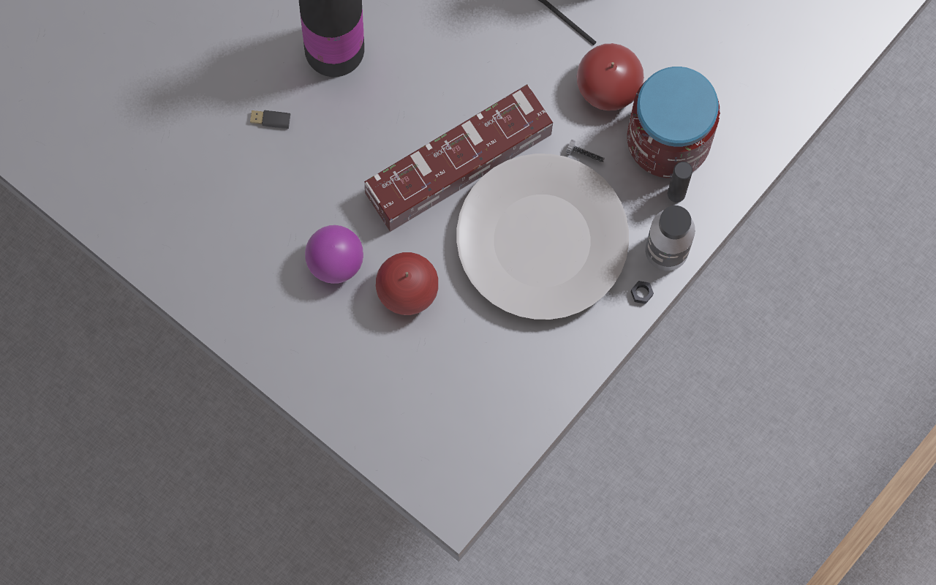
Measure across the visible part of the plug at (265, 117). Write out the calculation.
True span ≈ 3.8 cm
Edge pixels: (251, 116), (289, 120)
Span in pixels = √((289 − 251)² + (120 − 116)²) = 38 px
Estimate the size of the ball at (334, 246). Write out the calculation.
True span ≈ 5.6 cm
Edge pixels: (334, 225), (334, 283)
Span in pixels = 283 − 225 = 58 px
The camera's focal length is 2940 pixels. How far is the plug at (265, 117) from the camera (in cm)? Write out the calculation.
Depth = focal length × true span / span in pixels = 2940 × 3.8 / 38 = 294.0 cm
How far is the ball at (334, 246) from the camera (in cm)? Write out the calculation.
Depth = focal length × true span / span in pixels = 2940 × 5.6 / 58 = 283.9 cm
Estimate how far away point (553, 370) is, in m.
2.850
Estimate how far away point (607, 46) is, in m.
2.881
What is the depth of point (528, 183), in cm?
288.8
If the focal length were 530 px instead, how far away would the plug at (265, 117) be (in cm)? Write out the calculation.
Depth = focal length × true span / span in pixels = 530 × 3.8 / 38 = 53.0 cm
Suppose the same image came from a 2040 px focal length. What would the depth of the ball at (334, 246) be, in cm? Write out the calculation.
Depth = focal length × true span / span in pixels = 2040 × 5.6 / 58 = 197.0 cm
